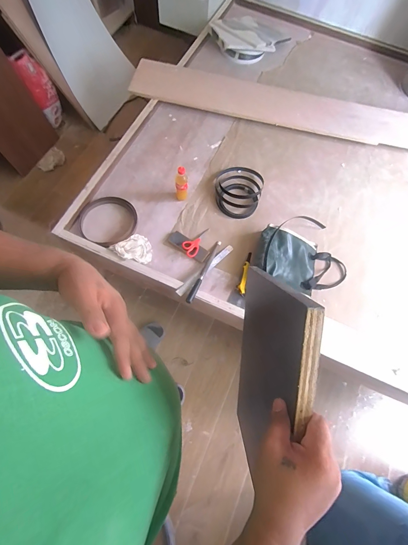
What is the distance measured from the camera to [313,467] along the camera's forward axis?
0.886 feet

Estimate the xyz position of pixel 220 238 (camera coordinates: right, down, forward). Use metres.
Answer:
(0.070, -0.146, 1.182)

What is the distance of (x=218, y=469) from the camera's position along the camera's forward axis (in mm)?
1175

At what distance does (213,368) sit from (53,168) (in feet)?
5.003

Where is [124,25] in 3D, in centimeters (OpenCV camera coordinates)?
(-61.6, -191.9, 211.4)

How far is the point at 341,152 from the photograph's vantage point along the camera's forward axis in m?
1.362

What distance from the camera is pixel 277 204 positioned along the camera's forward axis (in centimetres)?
125.8

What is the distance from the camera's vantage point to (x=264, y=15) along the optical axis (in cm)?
168.8

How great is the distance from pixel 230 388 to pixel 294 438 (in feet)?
3.355

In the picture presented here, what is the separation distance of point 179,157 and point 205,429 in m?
1.273

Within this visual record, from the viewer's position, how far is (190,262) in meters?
1.144

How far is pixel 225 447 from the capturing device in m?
1.193

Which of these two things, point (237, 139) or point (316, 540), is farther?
point (237, 139)

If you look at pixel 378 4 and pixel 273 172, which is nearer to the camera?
pixel 273 172

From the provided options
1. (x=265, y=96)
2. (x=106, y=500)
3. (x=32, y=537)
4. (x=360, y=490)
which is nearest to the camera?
(x=32, y=537)

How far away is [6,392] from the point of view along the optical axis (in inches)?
7.66

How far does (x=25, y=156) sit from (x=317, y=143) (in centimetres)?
178.1

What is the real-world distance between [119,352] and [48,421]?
11.1 centimetres

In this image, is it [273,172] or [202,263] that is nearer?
[202,263]

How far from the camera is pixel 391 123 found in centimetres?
139.6

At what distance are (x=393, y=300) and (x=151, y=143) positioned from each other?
51.08 inches

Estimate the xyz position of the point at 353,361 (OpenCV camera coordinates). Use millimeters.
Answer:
(564, 337, 1027)

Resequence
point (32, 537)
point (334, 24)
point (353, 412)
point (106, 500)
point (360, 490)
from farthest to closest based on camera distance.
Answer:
point (334, 24), point (353, 412), point (360, 490), point (106, 500), point (32, 537)
